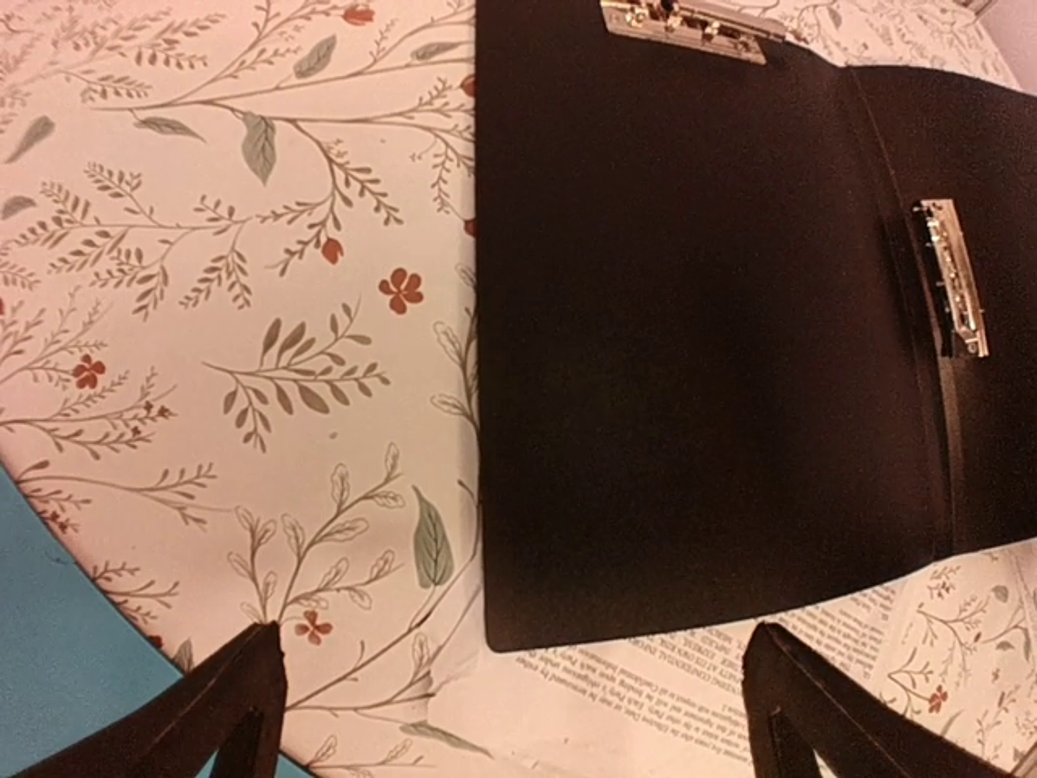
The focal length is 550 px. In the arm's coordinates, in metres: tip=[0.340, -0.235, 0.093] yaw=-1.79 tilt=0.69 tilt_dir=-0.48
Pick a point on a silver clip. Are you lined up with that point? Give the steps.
Silver clip: pixel (681, 25)
Where the gripper would land if it went straight down: (462, 588)
Gap right in the image ~ 0.114 m
Gap up in the image ~ 0.282 m
Image right, in the arm's axes = (cos(yaw), sin(yaw)) = (cos(-1.79), sin(-1.79)) = (-0.217, -0.976)
Image up, in the arm's axes = (-sin(yaw), cos(yaw)) = (0.976, -0.217)
Move = gap right * image right + gap up * image up = 0.114 * (-0.217, -0.976) + 0.282 * (0.976, -0.217) = (0.250, -0.172) m
Target = tip + move = (0.340, -0.235) + (0.250, -0.172) = (0.590, -0.407) m
Length of the move = sqrt(0.250**2 + (-0.172)**2) = 0.303 m
Lined up (within 0.02 m)? 0.303 >= 0.02, so no
